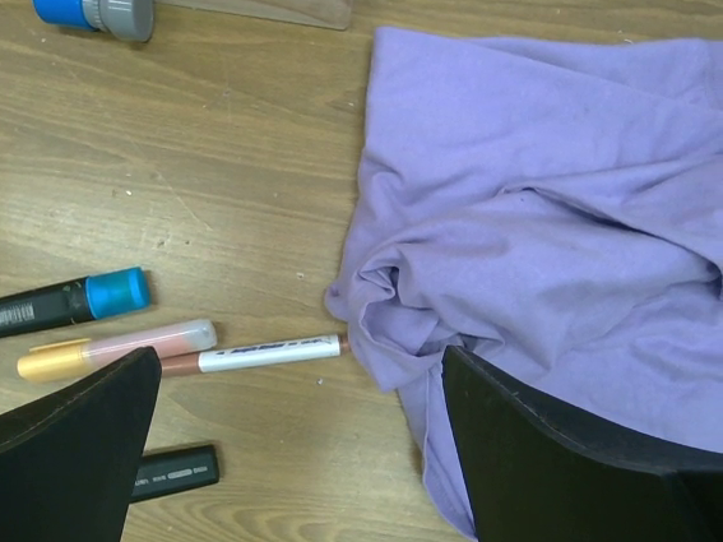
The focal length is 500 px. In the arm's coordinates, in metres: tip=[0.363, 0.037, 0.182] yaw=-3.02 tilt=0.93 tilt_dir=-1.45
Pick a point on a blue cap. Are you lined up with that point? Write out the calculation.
Blue cap: at (117, 292)
Going straight down, the gripper lands at: (308, 339)
Offset right in the image ≈ -0.114 m
Offset up in the image ≈ 0.030 m
Image right, in the arm's axes = (cos(yaw), sin(yaw)) = (cos(-3.02), sin(-3.02)) = (-0.993, -0.121)
Image up, in the arm's axes = (-sin(yaw), cos(yaw)) = (0.121, -0.993)
Move = offset right × image right + offset up × image up = -0.114 × (-0.993, -0.121) + 0.030 × (0.121, -0.993) = (0.117, -0.016) m
Target = tip + move = (0.363, 0.037) + (0.117, -0.016) = (0.480, 0.021) m
Distance to move = √(0.117² + (-0.016)²) = 0.118 m
Lined up (within 0.02 m)? 0.118 ≥ 0.02, so no
